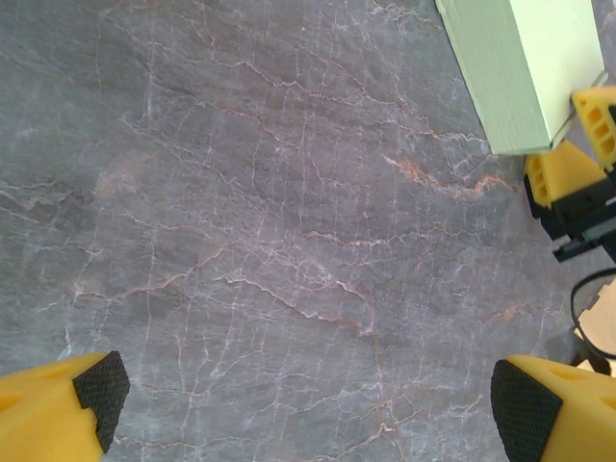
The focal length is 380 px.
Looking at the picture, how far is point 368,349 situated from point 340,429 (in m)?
0.048

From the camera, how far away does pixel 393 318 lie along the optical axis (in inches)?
9.31

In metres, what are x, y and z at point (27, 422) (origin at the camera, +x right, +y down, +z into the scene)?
(-0.046, 0.032, 0.063)

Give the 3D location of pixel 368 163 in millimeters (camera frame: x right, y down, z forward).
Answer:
(37, -39, 217)

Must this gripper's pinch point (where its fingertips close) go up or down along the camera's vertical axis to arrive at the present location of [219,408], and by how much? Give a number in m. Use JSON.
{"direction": "down", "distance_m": 0.048}

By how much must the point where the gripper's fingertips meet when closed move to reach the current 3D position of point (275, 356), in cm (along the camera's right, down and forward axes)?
(-1.5, 2.9, 9.8)

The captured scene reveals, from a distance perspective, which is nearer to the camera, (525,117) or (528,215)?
(525,117)

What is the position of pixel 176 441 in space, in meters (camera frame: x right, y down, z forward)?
(-0.056, 0.093, 0.167)

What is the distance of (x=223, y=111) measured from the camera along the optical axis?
16.9 cm

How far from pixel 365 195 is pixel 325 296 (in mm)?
62

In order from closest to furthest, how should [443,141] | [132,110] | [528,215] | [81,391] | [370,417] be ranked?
[81,391] < [132,110] < [370,417] < [443,141] < [528,215]

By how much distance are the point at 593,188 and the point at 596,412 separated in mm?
286

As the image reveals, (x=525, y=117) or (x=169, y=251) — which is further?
(x=525, y=117)

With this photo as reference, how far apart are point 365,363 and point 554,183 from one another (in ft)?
0.657

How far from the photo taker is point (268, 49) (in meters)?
0.179

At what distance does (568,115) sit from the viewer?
0.260m

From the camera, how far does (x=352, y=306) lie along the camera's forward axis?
0.714 ft

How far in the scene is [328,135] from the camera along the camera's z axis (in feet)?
0.660

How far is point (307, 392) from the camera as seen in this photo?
0.204 m

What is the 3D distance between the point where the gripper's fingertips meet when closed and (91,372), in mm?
49

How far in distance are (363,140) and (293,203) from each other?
0.193 ft

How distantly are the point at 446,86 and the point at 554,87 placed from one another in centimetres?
7.2

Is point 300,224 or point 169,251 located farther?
point 300,224

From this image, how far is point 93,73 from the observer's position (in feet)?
0.462

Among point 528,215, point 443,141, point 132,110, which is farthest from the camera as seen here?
point 528,215

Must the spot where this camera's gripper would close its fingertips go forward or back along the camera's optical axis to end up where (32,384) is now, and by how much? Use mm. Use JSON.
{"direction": "back", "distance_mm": 21}

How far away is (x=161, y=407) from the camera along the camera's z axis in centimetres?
16.2
